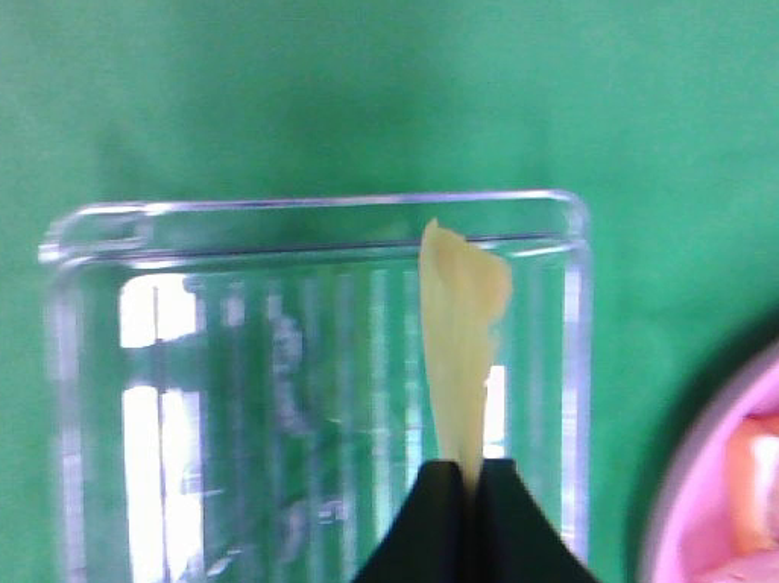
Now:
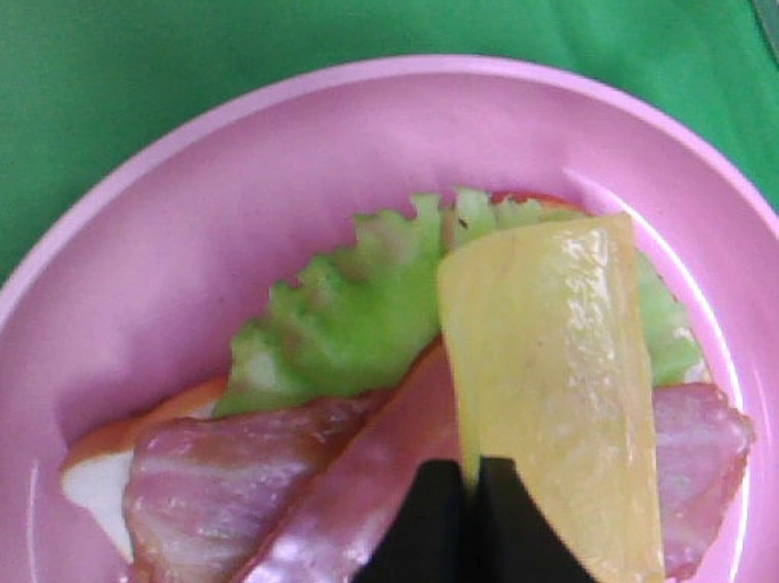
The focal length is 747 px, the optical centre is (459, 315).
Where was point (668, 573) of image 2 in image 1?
out of view
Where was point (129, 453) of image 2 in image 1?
out of view
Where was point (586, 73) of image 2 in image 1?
out of view
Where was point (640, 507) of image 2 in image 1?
out of view
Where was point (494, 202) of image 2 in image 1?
out of view
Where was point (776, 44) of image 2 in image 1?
out of view
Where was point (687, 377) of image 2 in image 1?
out of view
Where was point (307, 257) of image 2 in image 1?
out of view
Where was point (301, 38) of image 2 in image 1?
out of view
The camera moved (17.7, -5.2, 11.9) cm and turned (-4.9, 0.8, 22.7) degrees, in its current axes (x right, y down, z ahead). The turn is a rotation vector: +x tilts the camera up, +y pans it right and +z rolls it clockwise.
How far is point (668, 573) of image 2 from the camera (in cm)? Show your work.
Match in image 1: out of view, so can't triangulate
Estimated depth ≈ 17.9 cm
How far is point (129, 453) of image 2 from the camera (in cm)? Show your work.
Match in image 1: out of view, so can't triangulate
Estimated depth ≈ 14.4 cm
